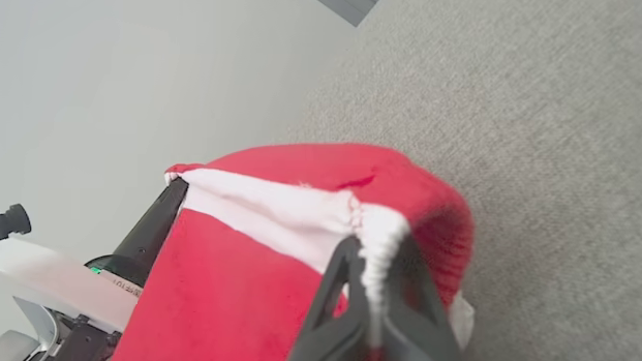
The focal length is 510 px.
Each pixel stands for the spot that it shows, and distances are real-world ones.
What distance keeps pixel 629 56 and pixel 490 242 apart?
0.066 meters

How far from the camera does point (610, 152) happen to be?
125 mm

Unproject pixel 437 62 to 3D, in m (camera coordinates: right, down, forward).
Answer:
(0.055, -0.056, 0.234)

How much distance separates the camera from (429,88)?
22.8cm

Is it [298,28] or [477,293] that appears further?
[298,28]

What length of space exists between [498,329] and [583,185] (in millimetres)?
44

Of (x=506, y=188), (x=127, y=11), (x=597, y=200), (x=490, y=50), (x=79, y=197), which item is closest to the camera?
(x=597, y=200)

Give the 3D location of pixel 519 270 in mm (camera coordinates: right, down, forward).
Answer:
(53, 24, 133)

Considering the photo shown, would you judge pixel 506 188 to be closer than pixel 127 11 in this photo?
Yes

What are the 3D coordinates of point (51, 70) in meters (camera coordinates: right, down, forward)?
(-0.312, -0.128, 0.611)

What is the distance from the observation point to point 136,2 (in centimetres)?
56.0

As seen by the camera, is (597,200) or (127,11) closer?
(597,200)

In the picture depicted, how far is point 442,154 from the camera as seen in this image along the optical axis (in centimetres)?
19.0

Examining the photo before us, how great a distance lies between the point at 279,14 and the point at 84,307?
1.310ft

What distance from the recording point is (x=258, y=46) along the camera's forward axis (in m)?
0.591

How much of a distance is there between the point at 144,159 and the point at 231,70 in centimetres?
18.5

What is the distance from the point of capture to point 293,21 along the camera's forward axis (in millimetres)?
571

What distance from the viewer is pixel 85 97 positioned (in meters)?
0.636

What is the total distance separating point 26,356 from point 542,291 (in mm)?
251

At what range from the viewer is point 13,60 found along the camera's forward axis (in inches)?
23.69

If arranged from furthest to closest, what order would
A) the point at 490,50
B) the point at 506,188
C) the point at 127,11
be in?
the point at 127,11 > the point at 490,50 > the point at 506,188

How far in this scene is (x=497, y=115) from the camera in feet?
0.567

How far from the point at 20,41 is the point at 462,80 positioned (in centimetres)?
55.9
